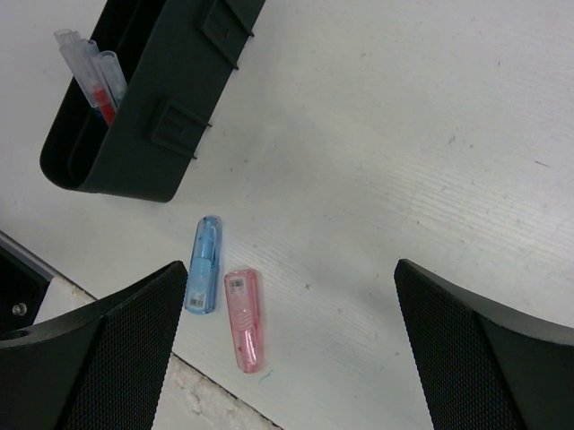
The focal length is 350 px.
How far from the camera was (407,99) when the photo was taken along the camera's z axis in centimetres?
28.0

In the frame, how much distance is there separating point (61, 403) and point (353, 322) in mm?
232

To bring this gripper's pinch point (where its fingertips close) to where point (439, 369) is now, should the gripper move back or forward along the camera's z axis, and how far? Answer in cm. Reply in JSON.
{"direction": "back", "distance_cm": 4.1}

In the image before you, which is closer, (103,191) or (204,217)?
(103,191)

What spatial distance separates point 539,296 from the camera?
0.797 feet

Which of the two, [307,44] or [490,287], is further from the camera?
[307,44]

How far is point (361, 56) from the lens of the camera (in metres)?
0.294

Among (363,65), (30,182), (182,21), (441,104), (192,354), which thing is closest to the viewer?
(182,21)

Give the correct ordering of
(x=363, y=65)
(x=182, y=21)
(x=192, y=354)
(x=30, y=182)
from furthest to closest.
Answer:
(x=30, y=182), (x=192, y=354), (x=363, y=65), (x=182, y=21)

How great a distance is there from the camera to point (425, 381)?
12.0 cm

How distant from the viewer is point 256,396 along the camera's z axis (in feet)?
0.969

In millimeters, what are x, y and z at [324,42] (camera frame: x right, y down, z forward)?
(26, -155, 304)

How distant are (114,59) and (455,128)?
0.797 feet

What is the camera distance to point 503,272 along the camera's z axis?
250 mm

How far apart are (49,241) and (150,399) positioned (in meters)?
0.342

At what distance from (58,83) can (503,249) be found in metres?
0.472

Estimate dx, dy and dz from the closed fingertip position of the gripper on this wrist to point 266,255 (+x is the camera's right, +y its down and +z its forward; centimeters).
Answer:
(-2.2, 1.2, 15.4)

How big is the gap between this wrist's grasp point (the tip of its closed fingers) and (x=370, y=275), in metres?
0.144

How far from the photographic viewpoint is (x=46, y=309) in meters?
0.360

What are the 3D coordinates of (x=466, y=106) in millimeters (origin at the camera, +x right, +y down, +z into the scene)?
(132, -87, 267)

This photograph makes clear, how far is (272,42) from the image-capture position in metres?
0.319

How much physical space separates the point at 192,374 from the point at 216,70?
0.880 ft

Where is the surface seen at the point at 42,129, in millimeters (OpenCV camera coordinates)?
(-283, -103, 393)

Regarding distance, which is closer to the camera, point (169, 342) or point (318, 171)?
point (169, 342)

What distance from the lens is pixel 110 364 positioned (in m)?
0.089

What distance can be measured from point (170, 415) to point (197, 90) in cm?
28.5

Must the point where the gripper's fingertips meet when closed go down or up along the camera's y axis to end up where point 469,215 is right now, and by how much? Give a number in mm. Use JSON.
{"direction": "up", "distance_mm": 22}
